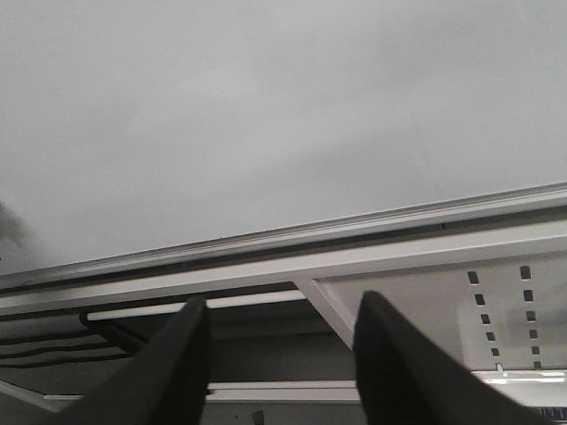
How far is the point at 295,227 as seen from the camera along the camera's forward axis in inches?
14.08

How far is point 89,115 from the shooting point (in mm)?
286

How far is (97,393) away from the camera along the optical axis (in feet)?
0.24

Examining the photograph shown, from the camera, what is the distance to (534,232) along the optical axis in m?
0.33

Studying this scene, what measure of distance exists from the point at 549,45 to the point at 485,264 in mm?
207

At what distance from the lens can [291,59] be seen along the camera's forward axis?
0.24 m

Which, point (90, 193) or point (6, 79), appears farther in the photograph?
point (90, 193)

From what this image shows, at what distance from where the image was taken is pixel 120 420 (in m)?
0.07

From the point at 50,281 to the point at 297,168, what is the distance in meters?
0.32

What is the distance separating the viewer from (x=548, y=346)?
1.594 ft

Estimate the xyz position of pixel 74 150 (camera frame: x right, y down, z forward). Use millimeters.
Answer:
(-144, -43, 315)

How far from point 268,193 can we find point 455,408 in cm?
26.7

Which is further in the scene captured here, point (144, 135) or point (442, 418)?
point (144, 135)

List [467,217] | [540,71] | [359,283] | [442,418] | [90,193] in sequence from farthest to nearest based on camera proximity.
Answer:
[359,283] → [90,193] → [467,217] → [540,71] → [442,418]

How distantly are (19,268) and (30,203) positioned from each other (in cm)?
13.4

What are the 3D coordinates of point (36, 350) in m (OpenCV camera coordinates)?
(-0.356, 0.199, 0.666)

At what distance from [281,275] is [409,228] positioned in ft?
0.41

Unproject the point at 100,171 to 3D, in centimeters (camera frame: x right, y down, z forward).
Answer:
(-13.2, -3.0, 33.0)

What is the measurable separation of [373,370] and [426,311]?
0.38 meters

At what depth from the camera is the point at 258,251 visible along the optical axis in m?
0.40

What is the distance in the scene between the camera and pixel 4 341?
0.66 metres

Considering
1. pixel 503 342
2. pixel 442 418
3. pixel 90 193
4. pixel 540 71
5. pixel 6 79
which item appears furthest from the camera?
pixel 503 342

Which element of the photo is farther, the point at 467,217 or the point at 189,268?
the point at 189,268
